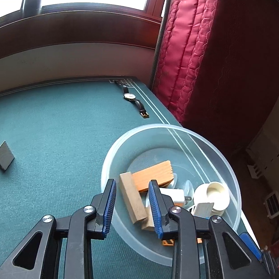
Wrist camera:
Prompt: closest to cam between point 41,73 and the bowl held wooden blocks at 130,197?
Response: the bowl held wooden blocks at 130,197

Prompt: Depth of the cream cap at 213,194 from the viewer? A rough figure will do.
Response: approximately 7in

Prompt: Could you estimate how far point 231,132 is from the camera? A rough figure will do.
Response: approximately 21in

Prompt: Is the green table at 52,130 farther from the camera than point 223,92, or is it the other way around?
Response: point 223,92

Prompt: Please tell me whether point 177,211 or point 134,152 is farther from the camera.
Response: point 134,152

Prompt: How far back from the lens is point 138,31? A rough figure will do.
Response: approximately 14in

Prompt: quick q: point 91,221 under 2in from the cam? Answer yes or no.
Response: no

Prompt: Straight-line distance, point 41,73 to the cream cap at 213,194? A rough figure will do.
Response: approximately 21in

